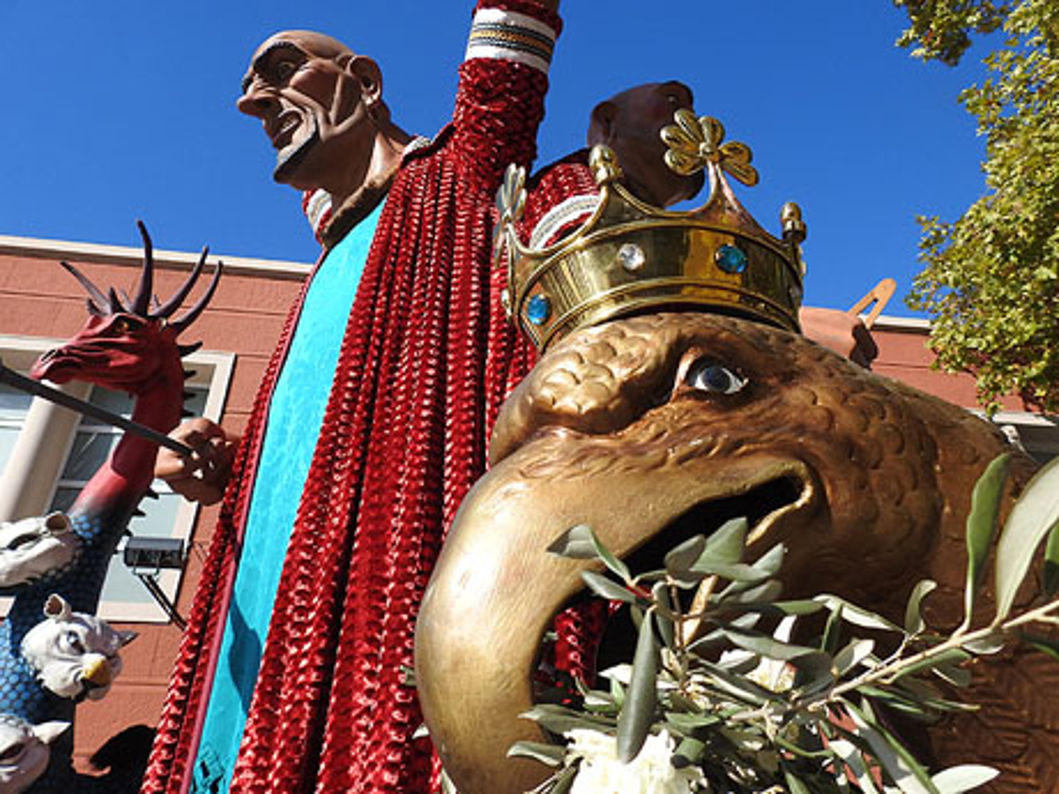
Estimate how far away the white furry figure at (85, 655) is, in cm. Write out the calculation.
Edge pixels: (25, 634), (115, 678)
True span: about 20.5 cm
Span in the image = sqrt((115 - 25)^2 + (678 - 634)^2) = 100 px
Focal length: about 810 px
Depth = focal length * true span / span in the image = 810 * 20.5 / 100 = 166.1 cm
